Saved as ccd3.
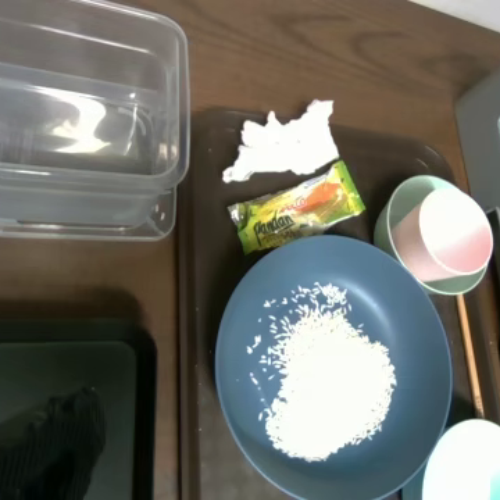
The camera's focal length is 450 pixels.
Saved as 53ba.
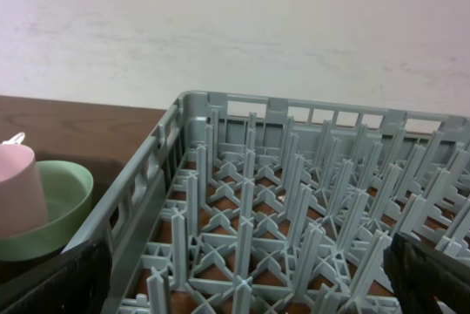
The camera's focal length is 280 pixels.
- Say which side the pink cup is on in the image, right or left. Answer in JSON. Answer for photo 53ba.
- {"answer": "left"}
